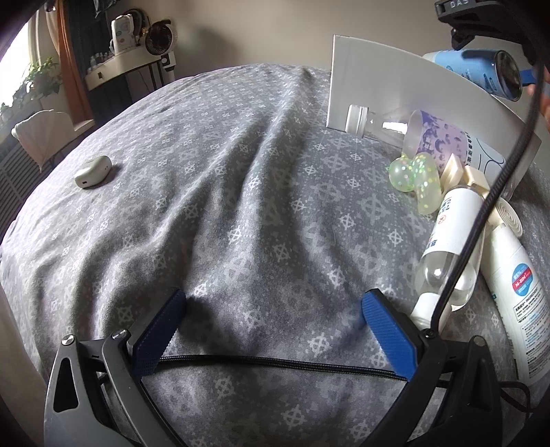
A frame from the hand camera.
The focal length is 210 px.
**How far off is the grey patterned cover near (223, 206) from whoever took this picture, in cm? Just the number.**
15.3

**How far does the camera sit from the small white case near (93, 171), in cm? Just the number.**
17.9

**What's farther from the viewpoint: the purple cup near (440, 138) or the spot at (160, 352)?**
purple cup near (440, 138)

